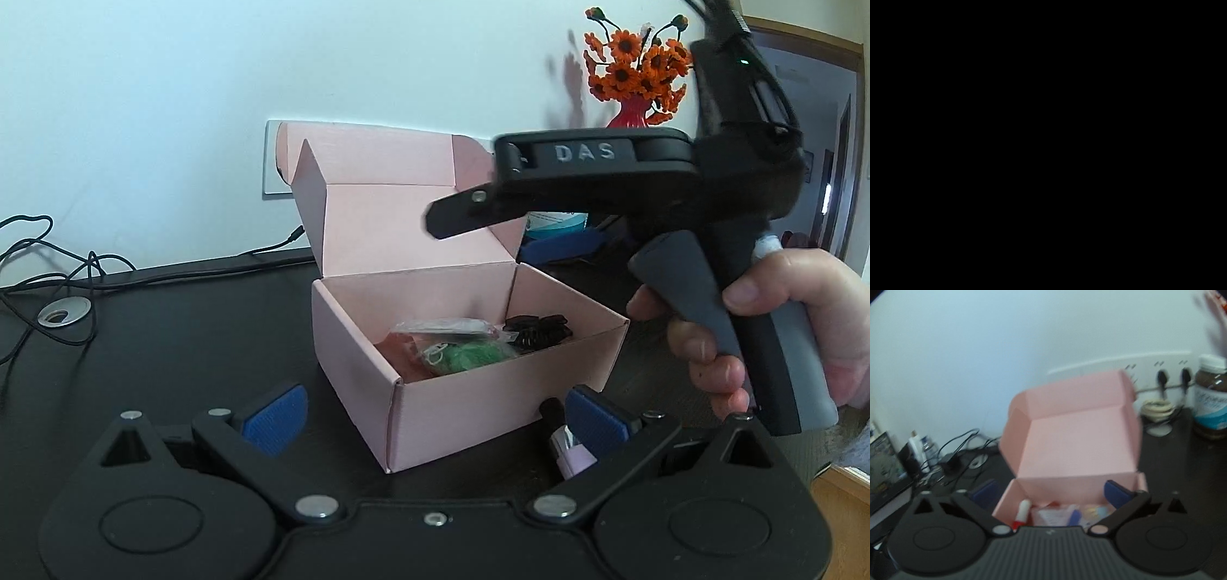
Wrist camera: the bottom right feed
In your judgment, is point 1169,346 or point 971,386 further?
point 971,386

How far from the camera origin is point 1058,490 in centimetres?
22.1

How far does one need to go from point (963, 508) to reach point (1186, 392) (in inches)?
20.69

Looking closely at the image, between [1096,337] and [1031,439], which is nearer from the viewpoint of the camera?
[1031,439]

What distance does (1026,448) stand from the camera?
25.8cm

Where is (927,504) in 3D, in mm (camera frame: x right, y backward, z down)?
(-70, -71, 36)

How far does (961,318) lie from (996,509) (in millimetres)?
504

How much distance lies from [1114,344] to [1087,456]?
300 mm

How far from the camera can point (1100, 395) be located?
0.24 meters

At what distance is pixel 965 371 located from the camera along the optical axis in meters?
0.42

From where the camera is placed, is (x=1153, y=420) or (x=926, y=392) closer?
(x=1153, y=420)

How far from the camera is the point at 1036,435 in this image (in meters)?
0.27

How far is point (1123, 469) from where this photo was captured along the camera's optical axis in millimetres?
179

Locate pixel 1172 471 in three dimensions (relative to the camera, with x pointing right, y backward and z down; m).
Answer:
(0.202, -0.213, 0.050)

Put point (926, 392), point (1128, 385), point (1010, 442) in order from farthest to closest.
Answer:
point (926, 392) → point (1010, 442) → point (1128, 385)

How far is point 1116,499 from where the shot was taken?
10.2 centimetres

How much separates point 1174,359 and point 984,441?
2.088 ft

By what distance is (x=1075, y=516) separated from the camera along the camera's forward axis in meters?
0.18

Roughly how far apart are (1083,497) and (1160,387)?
357 mm

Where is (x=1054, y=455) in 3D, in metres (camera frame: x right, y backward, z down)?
(0.008, -0.231, 0.020)

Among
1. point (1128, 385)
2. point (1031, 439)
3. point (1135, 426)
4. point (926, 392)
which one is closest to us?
point (1135, 426)

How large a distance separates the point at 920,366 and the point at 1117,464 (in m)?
0.67

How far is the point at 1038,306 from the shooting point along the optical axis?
0.30 m
